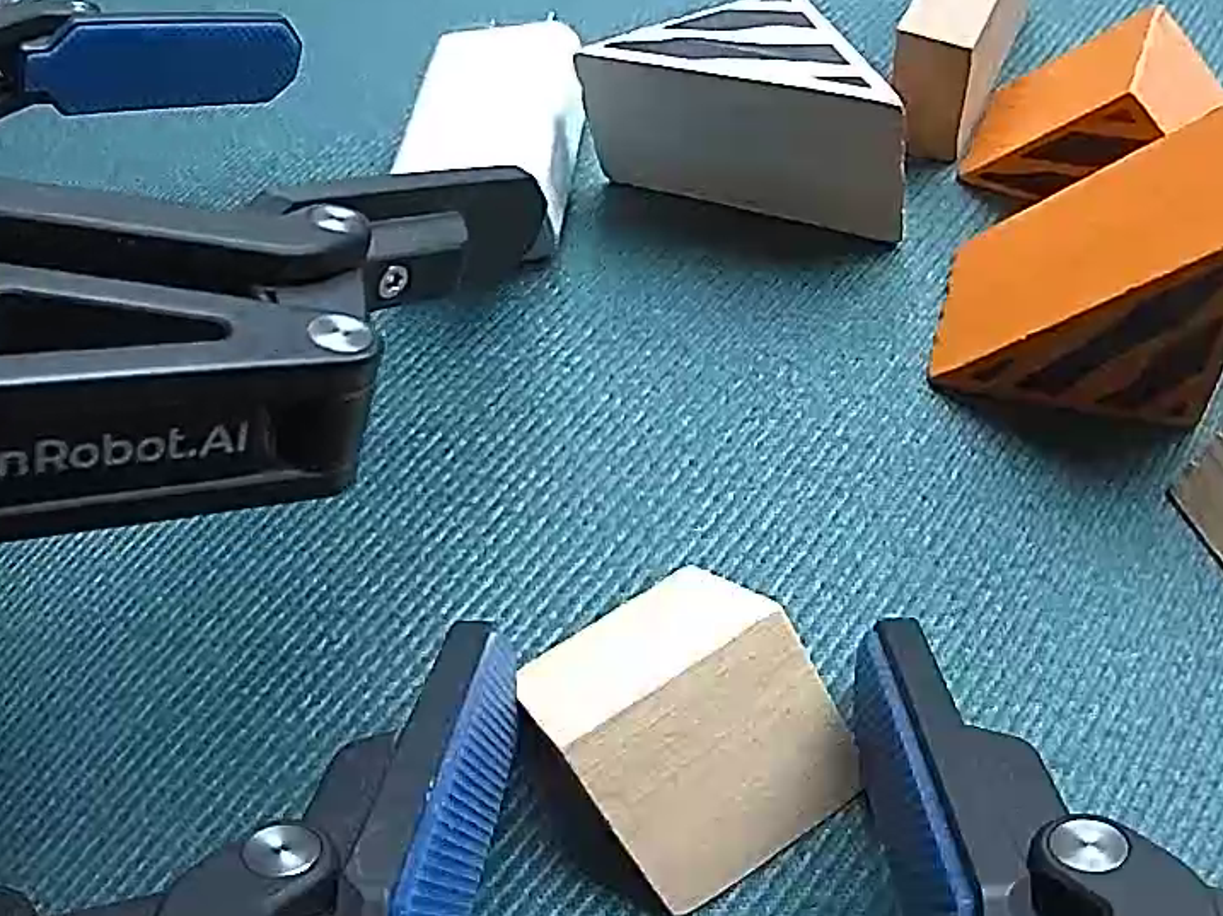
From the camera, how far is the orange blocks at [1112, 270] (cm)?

13.4cm

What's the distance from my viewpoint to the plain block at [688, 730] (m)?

0.111m

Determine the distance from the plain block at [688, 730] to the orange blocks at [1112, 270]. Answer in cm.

8.1cm

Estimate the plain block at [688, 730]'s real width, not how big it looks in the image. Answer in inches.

1.2in

